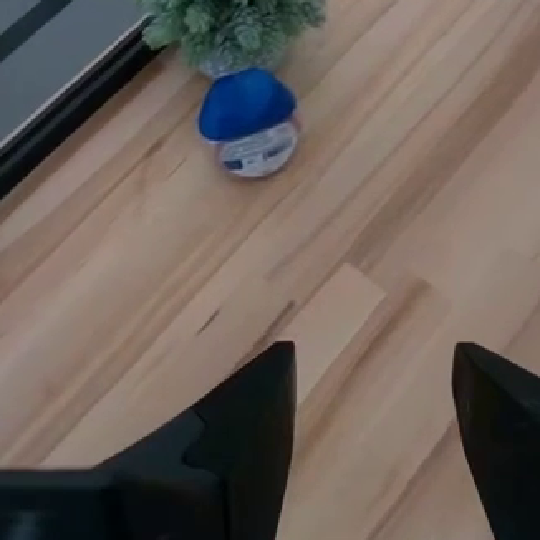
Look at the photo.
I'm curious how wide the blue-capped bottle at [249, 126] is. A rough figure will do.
Approx. 68 millimeters.
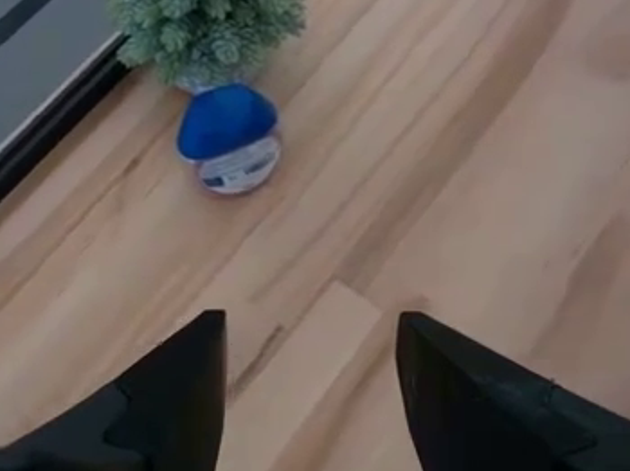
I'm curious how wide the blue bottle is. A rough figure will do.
Approx. 68 millimeters.
